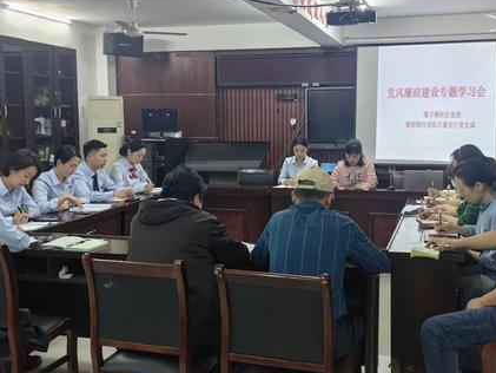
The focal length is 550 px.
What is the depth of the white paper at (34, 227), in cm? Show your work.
Opposite edges: (19, 227), (50, 223)
Real span ~ 18.4 cm
Span in pixels = sqrt((50 - 19)**2 + (227 - 223)**2) = 31 px
Depth = focal length * real span / span in pixels = 550 * 18.4 / 31 = 326.5 cm
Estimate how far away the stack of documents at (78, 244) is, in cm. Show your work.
Opposite edges: (45, 242), (104, 245)
Real span ~ 28.9 cm
Span in pixels = sqrt((104 - 45)**2 + (245 - 242)**2) = 59 px
Depth = focal length * real span / span in pixels = 550 * 28.9 / 59 = 269.4 cm
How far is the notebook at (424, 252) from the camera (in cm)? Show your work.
Opposite edges: (410, 250), (439, 253)
Real span ~ 13.5 cm
Span in pixels = sqrt((439 - 410)**2 + (253 - 250)**2) = 29 px
Depth = focal length * real span / span in pixels = 550 * 13.5 / 29 = 256.0 cm
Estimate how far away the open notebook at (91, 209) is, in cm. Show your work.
Opposite edges: (69, 209), (112, 207)
Real span ~ 31.2 cm
Span in pixels = sqrt((112 - 69)**2 + (209 - 207)**2) = 43 px
Depth = focal length * real span / span in pixels = 550 * 31.2 / 43 = 399.1 cm
